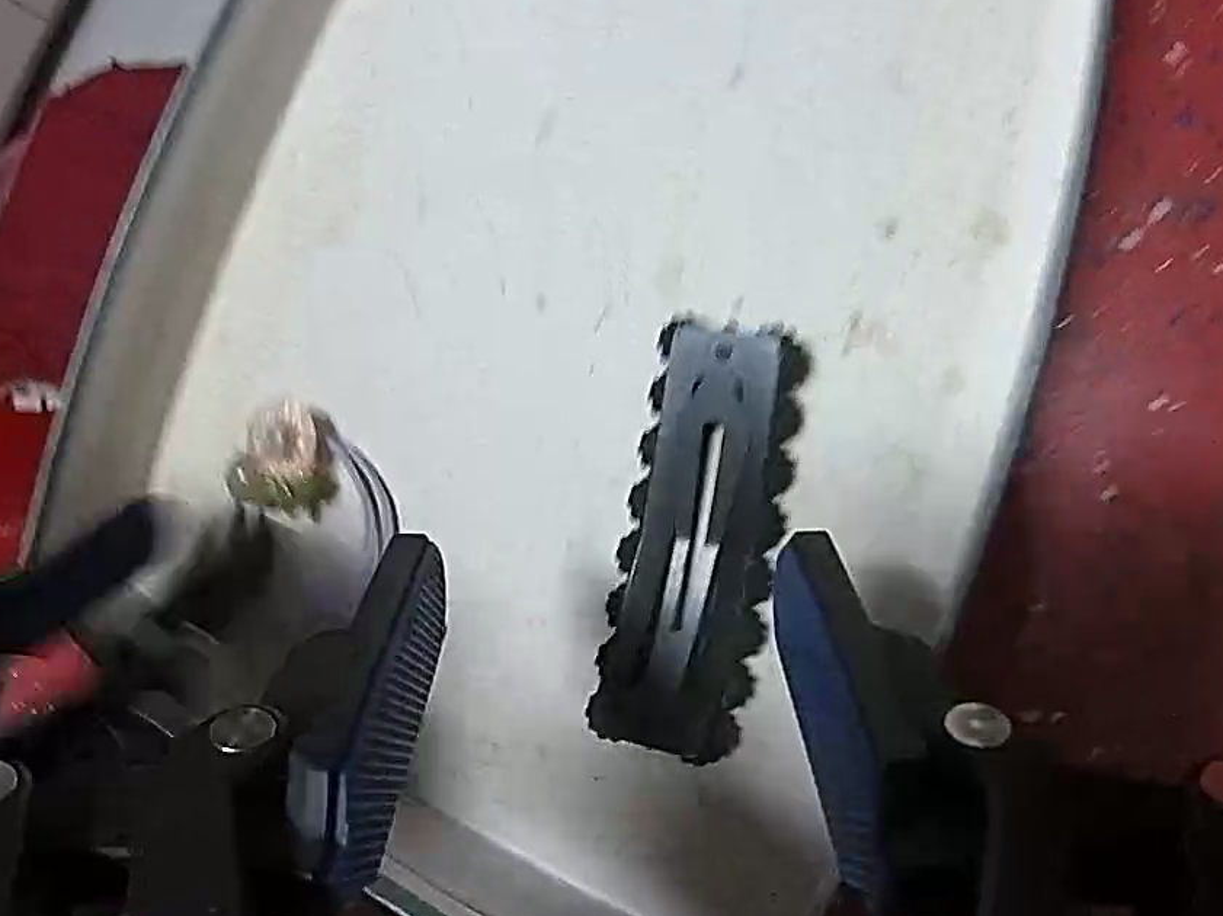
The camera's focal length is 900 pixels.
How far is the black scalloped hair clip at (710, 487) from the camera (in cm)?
16.9
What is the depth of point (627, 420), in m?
0.18
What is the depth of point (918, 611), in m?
0.15
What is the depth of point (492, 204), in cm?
20.1
